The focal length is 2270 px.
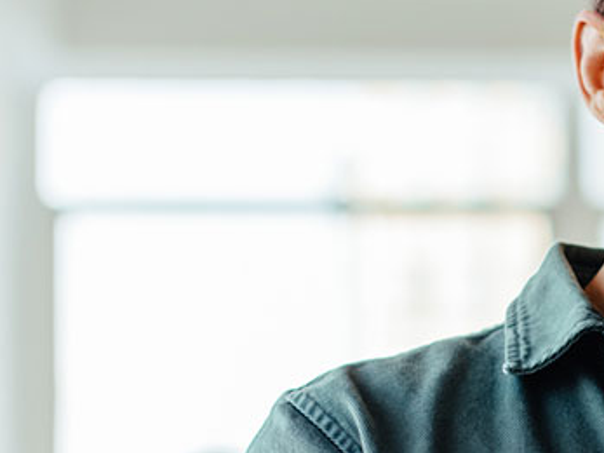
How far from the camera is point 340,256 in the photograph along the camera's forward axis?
667cm

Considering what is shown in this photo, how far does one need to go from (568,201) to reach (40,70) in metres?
1.56

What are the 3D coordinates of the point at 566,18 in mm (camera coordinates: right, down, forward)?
(748, -587, 6391)

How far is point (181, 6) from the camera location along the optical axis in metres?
6.46

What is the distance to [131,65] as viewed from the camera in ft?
21.4

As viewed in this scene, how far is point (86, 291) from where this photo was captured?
662 centimetres

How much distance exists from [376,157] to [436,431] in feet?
17.1

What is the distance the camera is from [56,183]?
660cm

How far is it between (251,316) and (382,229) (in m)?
0.46

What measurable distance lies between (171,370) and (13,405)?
1.55 ft

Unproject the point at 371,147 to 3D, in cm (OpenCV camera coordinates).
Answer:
(20, -23, 664)

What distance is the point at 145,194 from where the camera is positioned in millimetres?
6634

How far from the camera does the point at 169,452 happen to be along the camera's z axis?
6.64 m

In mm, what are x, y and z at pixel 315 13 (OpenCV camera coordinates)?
(41, -603, 6447)

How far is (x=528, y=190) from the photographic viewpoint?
6.63 metres

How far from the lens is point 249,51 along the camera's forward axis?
6465mm

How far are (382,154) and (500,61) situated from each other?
18.3 inches

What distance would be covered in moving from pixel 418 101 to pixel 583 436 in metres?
5.19
